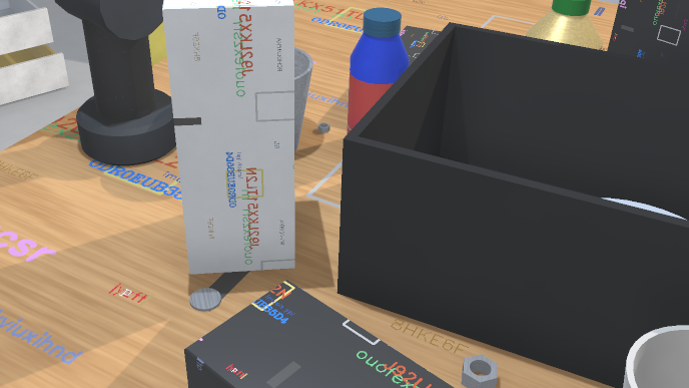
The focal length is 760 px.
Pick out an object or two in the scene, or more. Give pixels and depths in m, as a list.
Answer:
- nut (481, 367): 0.459 m
- coin (205, 299): 0.501 m
- box (233, 111): 0.456 m

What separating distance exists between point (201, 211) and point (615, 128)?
1.025 ft

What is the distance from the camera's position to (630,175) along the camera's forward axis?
1.949 ft

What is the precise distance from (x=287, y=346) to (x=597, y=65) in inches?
13.04

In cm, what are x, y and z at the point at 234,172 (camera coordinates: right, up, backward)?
(-6.9, 1.3, -48.1)

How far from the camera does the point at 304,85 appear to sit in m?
0.618

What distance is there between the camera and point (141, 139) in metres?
0.619

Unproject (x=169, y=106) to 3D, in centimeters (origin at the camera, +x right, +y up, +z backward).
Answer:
(-15.0, 7.5, -64.7)

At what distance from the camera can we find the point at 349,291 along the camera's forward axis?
50.8cm

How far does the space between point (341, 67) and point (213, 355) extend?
0.493 metres

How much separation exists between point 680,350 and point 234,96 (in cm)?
27.4

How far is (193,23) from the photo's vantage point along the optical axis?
16.58 inches

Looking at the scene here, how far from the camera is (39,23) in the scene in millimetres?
2006

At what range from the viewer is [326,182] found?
622 mm

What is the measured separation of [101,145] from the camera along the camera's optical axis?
61.9 centimetres
